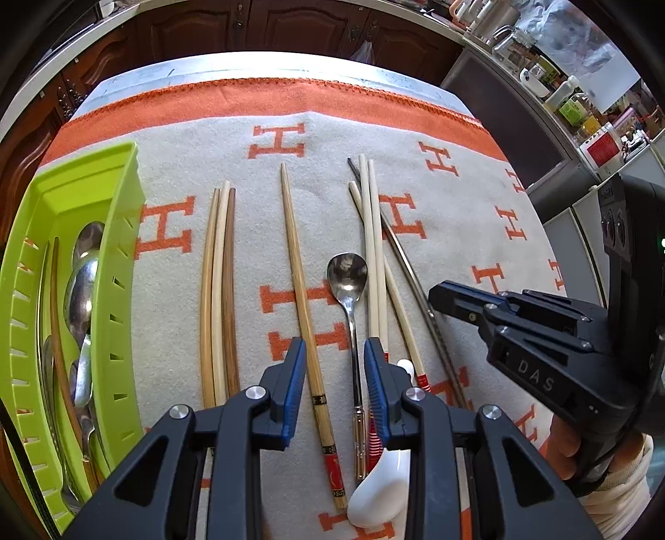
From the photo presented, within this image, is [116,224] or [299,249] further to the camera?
[299,249]

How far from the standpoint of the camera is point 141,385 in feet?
0.355

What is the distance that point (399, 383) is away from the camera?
0.085 meters

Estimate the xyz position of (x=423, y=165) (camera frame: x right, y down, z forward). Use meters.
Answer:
(0.094, -0.118, 0.228)

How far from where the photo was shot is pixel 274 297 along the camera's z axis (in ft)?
0.483

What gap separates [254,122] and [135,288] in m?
0.172

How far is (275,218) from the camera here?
0.540 feet

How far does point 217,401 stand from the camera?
11.5 cm

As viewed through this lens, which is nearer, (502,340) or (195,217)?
(502,340)

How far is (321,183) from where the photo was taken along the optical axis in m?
0.184

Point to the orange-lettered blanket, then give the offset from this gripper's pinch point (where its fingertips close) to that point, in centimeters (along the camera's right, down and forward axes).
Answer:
(415, 137), offset (9.5, -19.7, 11.3)

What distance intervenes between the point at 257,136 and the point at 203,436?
0.697ft

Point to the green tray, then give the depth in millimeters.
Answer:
(116, 266), 102 millimeters

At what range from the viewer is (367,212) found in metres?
0.176

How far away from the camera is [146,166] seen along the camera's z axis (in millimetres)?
150

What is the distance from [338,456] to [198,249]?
0.498ft

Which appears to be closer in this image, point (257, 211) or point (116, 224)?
point (116, 224)

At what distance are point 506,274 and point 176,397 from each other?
11.35 inches

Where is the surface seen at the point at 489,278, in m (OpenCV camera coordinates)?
(0.144, -0.003, 0.201)
